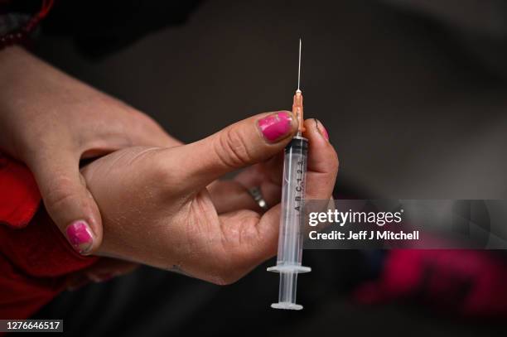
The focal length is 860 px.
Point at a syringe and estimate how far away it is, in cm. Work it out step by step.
Pixel: (292, 208)
Opposite edges: (285, 307), (300, 39)
Apparent span = √((300 - 285)² + (307 - 39)²) = 268 px
Actual span ≈ 12.7 cm
Depth = focal length · actual span / apparent span = 860 · 12.7 / 268 = 40.8 cm
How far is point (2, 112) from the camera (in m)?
0.482
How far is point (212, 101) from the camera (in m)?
0.572
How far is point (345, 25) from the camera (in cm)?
54.4
